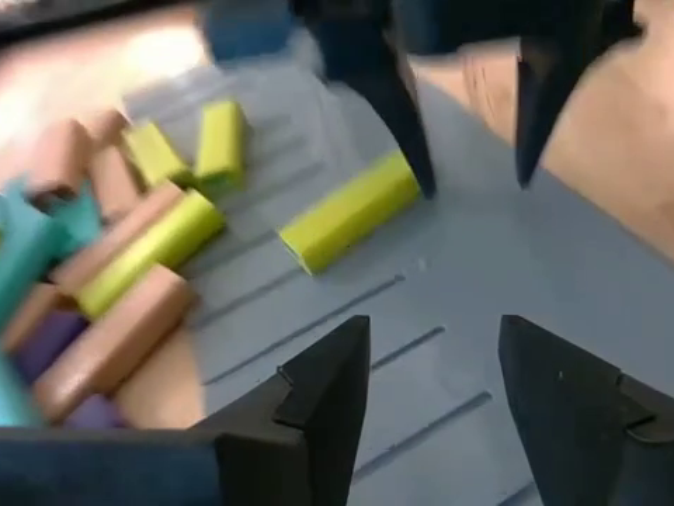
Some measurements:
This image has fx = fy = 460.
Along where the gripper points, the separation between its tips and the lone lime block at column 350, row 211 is 4.7 inches.
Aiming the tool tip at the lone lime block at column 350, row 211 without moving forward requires 1.3 inches to the left and 0.0 inches up.
